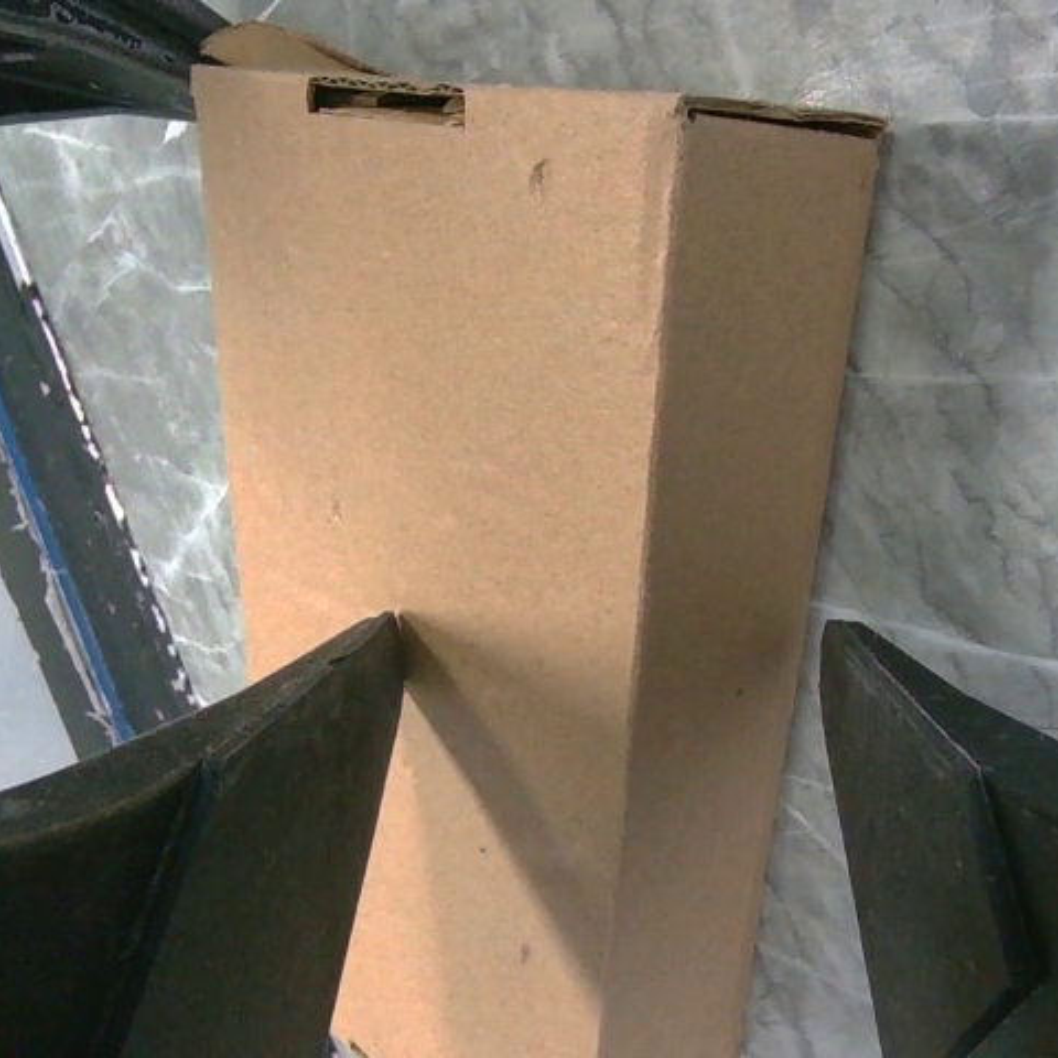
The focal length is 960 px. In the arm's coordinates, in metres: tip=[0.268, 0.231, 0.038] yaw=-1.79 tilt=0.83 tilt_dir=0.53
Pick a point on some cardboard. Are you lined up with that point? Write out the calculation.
Cardboard: pixel (538, 270)
Spot straight below the gripper: (613, 644)
Gap right in the picture ≈ 0.008 m (as if seen from straight overhead; perspective puts the point's pixel left of the landing spot)
Gap up in the picture ≈ 0.058 m
Picture right, in the arm's axes = (cos(yaw), sin(yaw)) = (cos(-1.79), sin(-1.79)) = (-0.217, -0.976)
Picture up, in the arm's axes = (-sin(yaw), cos(yaw)) = (0.976, -0.217)
Move = gap right · picture right + gap up · picture up = 0.008 · (-0.217, -0.976) + 0.058 · (0.976, -0.217) = (0.055, -0.020) m
Goal = tip + move = (0.268, 0.231) + (0.055, -0.020) = (0.323, 0.211) m
Length of the move = √(0.055² + (-0.020)²) = 0.059 m
Lined up (within 0.02 m)? 0.059 ≥ 0.02, so no
